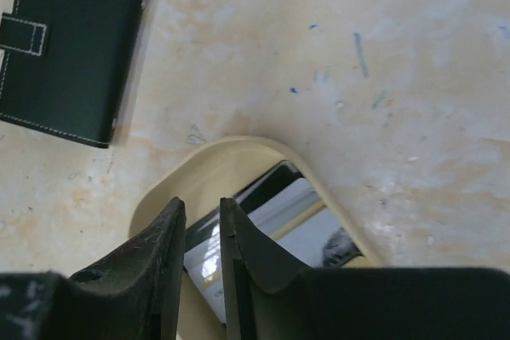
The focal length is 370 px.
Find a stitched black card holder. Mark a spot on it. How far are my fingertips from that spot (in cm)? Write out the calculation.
Where the fingertips would meet: pixel (203, 204), depth ≈ 14.9 cm
Stitched black card holder: pixel (68, 29), depth ≈ 21.0 cm
Forward = object depth - fingertip depth = 21.0 - 14.9 = 6.1 cm
Right of the fingertips ≈ -7.9 cm
Down from the fingertips ≈ -9.1 cm
Straight-line distance = √(forward² + right² + down²) = √(6.1² + (-7.9)² + (-9.1)²) = 13.5 cm
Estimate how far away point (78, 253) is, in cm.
24.3
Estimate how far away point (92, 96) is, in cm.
21.3
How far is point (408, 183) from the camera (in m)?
0.192
